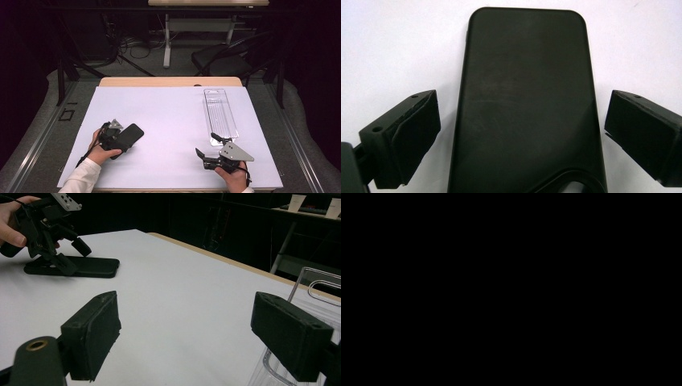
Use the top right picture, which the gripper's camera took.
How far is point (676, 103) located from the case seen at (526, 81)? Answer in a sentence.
The 3D distance between point (676, 103) and the case seen at (526, 81) comes to 10cm.
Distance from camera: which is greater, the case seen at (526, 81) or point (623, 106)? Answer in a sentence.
Comparing point (623, 106) and the case seen at (526, 81), the more distant object is the case seen at (526, 81).
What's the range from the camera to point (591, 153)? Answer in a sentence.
Seen from the camera, point (591, 153) lies at a depth of 9cm.
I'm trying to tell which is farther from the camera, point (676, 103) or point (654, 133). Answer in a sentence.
Comparing point (676, 103) with point (654, 133), the object at greater depth is point (676, 103).
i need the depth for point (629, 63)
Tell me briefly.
The depth of point (629, 63) is 12cm.
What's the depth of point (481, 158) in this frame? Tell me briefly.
The distance from the camera to point (481, 158) is 9cm.
